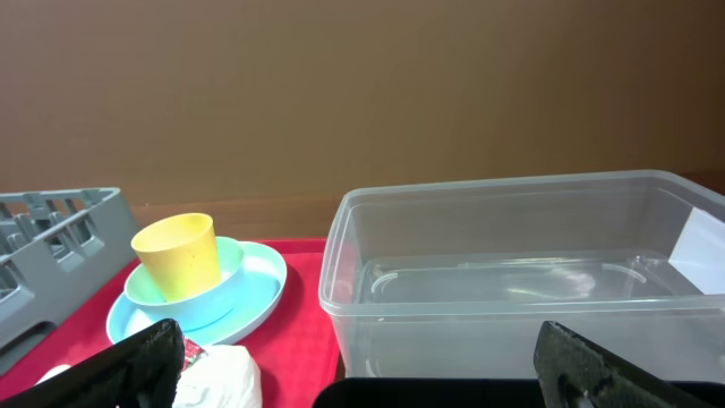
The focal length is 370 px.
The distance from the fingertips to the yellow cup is 31.9 cm.
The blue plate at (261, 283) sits 40.4 cm from the camera.
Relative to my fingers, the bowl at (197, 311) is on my left.
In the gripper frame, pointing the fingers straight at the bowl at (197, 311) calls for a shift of 15.1 cm left and 16.1 cm down.
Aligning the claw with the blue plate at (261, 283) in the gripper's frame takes 11.0 cm left and 17.8 cm down.
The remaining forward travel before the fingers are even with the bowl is 19.3 cm.
